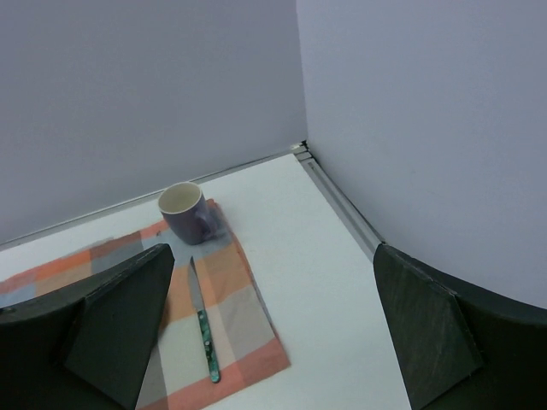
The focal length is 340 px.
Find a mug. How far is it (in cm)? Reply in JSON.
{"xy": [183, 204], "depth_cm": 62.3}
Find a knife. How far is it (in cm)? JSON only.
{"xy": [197, 296], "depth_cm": 55.9}
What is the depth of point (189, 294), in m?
0.566
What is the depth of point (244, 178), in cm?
76.3
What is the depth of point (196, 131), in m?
0.732
